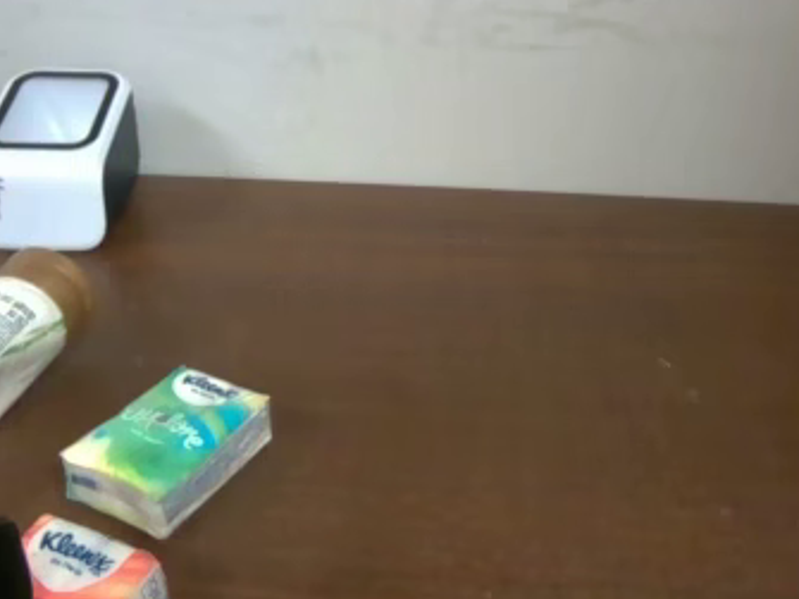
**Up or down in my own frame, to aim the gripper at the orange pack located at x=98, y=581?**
Down.

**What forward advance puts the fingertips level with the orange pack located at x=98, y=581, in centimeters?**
12.4 centimeters.

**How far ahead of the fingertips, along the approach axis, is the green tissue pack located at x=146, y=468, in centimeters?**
17.3 centimeters.

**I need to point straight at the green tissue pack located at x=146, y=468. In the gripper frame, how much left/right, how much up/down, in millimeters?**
104 millimeters to the left / 123 millimeters down.

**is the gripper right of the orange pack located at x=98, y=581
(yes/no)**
Yes.

